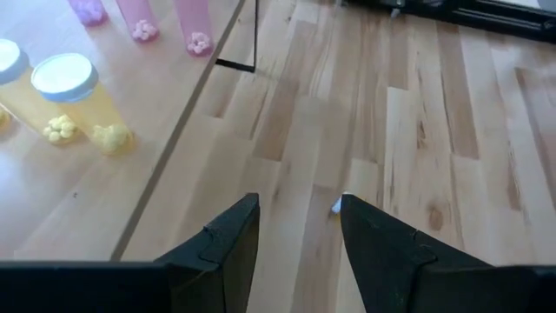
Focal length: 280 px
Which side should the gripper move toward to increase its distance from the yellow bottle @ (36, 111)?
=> right
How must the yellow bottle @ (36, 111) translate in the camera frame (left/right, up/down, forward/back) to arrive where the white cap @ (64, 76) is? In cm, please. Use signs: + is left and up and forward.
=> -3.8, 1.2, -2.8
